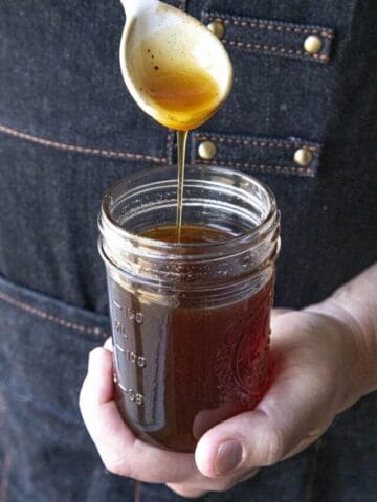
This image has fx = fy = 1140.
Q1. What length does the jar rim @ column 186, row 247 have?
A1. 7 centimeters

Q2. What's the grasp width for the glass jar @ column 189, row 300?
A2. 7 centimeters

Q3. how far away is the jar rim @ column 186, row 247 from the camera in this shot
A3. 44 centimeters

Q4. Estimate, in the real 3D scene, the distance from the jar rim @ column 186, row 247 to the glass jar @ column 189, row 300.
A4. 2 centimeters

